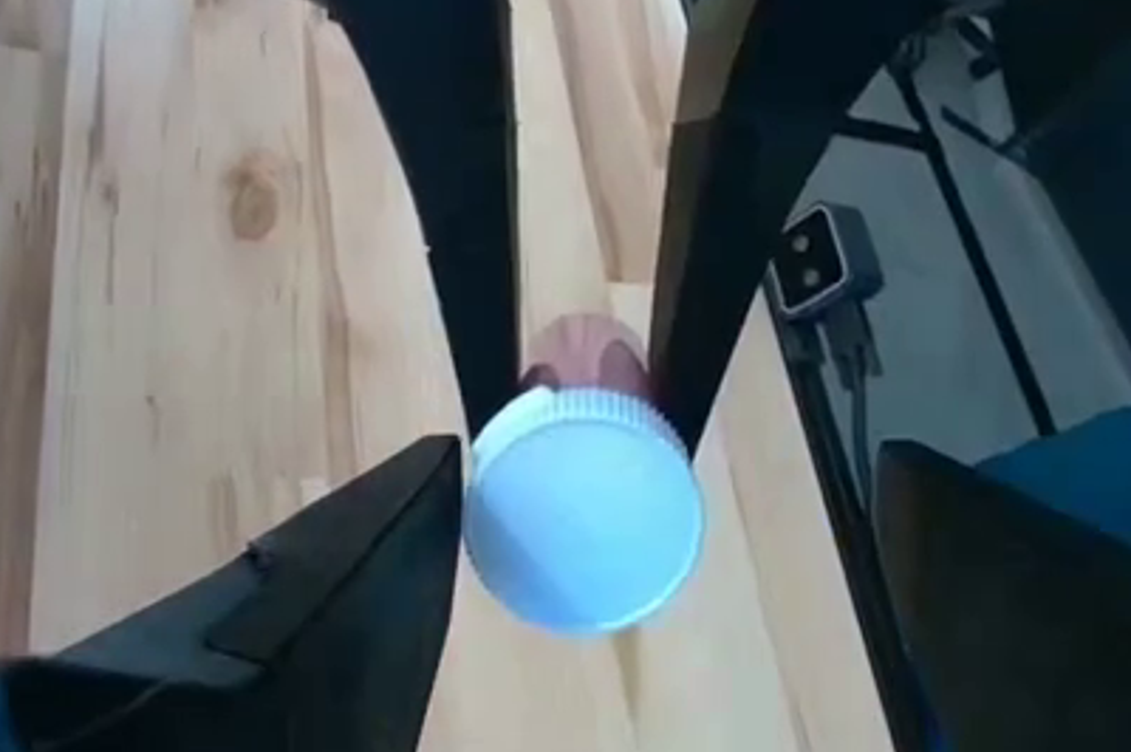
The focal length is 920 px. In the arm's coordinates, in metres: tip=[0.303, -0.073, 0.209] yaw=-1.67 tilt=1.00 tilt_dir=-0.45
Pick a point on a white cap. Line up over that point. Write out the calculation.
White cap: pixel (583, 510)
Going straight down, the gripper lands at: (291, 732)
Error right in the picture ~ -0.014 m, ignoring height (the point only appears right of the landing spot because of the viewpoint)
Error up in the picture ~ -0.006 m, ignoring height (the point only appears above the landing spot because of the viewpoint)
Picture right, in the arm's axes = (cos(yaw), sin(yaw)) = (cos(-1.67), sin(-1.67)) = (-0.099, -0.995)
Picture up, in the arm's axes = (-sin(yaw), cos(yaw)) = (0.995, -0.099)
Move = error right * picture right + error up * picture up = -0.014 * (-0.099, -0.995) + (-0.006) * (0.995, -0.099) = (-0.005, 0.015) m
Target = tip + move = (0.303, -0.073) + (-0.005, 0.015) = (0.298, -0.058) m
Distance to move = sqrt((-0.005)**2 + 0.015**2) = 0.016 m
Already lined up (within 0.02 m)? 0.016 < 0.02, so yes
